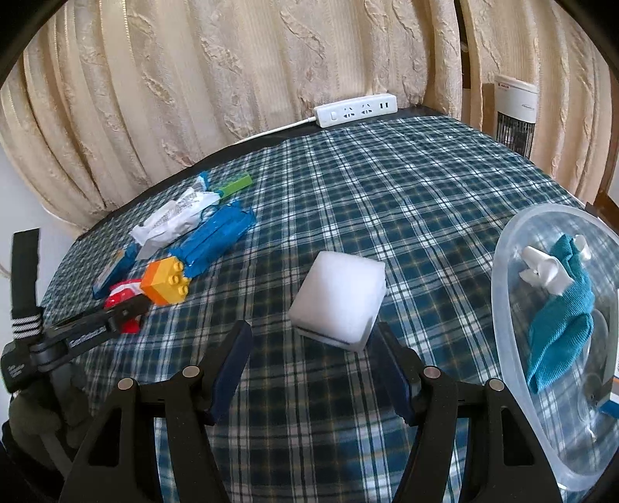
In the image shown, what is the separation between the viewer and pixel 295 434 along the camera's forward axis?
4.25 inches

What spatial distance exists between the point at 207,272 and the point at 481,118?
640mm

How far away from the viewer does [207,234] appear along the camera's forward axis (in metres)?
0.221

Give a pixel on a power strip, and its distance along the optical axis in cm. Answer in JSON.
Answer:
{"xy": [356, 108], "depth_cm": 41.4}

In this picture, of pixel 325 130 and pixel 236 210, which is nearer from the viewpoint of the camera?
pixel 236 210

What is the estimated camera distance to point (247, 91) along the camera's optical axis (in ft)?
1.258

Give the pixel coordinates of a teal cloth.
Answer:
[560,317]

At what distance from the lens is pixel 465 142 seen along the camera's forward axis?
0.907 feet

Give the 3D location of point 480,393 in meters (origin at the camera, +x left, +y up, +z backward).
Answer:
(-0.060, -0.046, -0.059)

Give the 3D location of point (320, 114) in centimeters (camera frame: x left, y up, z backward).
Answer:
(-2.2, 29.8, -41.3)

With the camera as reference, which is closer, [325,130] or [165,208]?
[165,208]

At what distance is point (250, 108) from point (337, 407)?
52.4 centimetres

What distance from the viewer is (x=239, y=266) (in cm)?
21.0

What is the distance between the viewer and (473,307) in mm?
129

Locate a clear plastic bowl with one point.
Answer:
(503,271)

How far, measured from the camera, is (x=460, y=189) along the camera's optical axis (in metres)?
0.207

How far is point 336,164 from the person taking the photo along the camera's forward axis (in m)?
0.298

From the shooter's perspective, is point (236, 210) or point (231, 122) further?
point (231, 122)

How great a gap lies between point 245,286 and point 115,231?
0.445 m

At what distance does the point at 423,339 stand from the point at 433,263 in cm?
6.1

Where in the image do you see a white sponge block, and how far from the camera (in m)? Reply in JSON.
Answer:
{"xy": [341, 298], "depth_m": 0.130}
